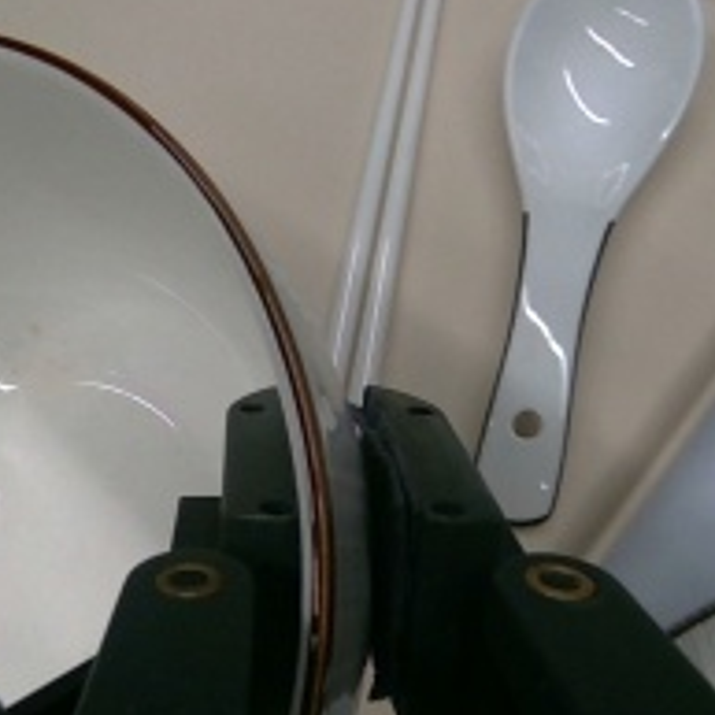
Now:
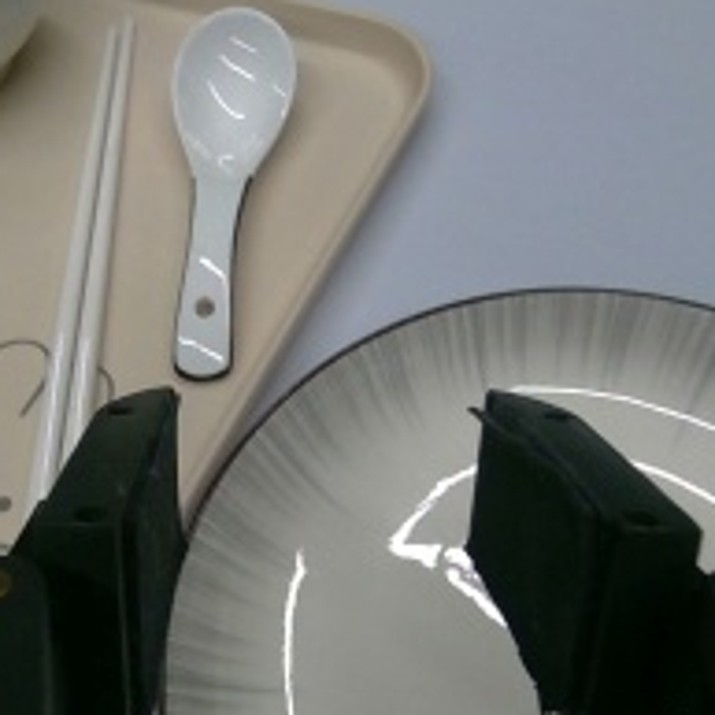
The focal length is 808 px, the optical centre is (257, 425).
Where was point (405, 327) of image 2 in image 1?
out of view
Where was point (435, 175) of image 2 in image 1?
out of view
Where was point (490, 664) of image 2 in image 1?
out of view
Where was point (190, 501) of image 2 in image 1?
hidden
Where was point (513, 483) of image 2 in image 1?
on the gripper
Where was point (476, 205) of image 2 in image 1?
out of view
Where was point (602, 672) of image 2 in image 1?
on the gripper
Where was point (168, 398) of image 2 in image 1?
on the gripper
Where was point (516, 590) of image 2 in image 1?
on the gripper
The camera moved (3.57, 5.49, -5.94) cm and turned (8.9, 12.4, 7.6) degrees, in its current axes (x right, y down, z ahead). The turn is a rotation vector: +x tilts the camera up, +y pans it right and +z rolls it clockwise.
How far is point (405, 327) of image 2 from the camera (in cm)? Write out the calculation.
In image 1: out of view, so can't triangulate
Depth by eye ≈ 19.9 cm
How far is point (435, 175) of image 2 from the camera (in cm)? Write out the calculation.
In image 1: out of view, so can't triangulate
Depth by eye ≈ 26.2 cm
